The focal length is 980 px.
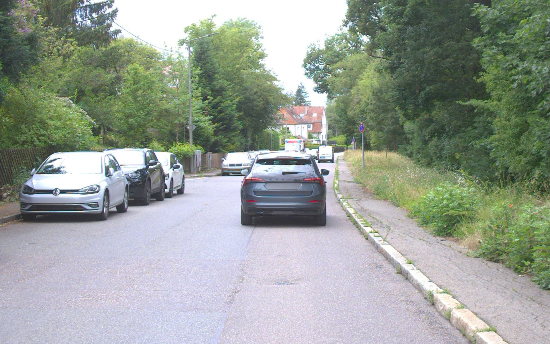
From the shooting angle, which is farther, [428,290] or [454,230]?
[454,230]

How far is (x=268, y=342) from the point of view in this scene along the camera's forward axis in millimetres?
7778

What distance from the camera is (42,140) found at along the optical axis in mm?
28855

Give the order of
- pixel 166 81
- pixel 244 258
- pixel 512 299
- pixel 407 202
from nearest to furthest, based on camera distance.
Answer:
pixel 512 299, pixel 244 258, pixel 407 202, pixel 166 81

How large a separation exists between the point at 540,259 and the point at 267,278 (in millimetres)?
3130

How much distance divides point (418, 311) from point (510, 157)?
17495mm

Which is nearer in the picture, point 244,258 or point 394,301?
point 394,301

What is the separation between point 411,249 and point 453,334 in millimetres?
5752

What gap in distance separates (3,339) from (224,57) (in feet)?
221

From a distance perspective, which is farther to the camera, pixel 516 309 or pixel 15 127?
pixel 15 127

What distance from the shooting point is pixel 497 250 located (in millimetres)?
12846

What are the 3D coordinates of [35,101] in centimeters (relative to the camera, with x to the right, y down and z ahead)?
(-721, -200, 2975)

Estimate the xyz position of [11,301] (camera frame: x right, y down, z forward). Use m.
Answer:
(-2.55, 1.29, 9.56)

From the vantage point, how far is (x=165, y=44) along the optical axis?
60.7m

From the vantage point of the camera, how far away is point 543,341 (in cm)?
726

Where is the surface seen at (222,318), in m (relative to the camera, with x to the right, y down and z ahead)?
(-0.46, 1.34, 8.83)

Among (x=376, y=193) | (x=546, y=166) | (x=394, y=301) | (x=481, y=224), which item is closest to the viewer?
(x=394, y=301)

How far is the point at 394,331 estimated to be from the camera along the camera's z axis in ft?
27.2

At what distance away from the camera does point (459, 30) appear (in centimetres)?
3442

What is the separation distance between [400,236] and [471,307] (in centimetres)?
739

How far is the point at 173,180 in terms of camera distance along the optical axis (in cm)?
3023

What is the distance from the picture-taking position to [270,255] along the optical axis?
1410cm

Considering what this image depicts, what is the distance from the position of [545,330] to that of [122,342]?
11.1 feet
